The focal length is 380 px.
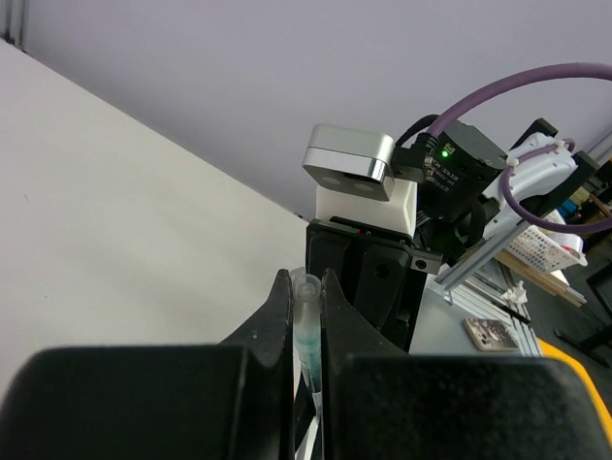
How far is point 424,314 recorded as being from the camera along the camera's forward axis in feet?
2.489

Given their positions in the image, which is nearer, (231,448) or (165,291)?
(231,448)

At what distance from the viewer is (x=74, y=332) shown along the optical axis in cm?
40.3

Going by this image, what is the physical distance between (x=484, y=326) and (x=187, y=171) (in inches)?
27.40

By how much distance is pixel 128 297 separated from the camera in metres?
0.463

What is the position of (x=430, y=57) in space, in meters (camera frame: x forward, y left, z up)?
(0.632, -0.209, 0.289)

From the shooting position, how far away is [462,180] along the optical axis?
0.242 metres

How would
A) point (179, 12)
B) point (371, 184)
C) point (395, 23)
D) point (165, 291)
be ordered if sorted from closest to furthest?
point (371, 184) < point (165, 291) < point (395, 23) < point (179, 12)

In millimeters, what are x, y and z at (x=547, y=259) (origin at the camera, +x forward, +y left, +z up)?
(991, -642, -79)

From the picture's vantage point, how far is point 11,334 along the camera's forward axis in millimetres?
373

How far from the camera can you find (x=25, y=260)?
1.412 feet

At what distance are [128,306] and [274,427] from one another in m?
0.451

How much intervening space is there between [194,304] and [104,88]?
1.742 feet

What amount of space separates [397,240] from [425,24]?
1.766ft

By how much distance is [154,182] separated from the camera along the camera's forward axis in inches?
24.67

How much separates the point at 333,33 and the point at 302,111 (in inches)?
5.70

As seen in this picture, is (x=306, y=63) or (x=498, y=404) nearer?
(x=498, y=404)

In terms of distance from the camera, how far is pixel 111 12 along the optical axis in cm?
68.5

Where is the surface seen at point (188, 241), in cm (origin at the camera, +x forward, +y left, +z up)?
(57.6, 17.6, -1.7)

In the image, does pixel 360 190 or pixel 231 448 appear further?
pixel 360 190

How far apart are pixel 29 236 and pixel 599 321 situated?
4.824 meters

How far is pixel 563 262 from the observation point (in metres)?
0.978

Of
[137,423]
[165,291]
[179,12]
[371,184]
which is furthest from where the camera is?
[179,12]
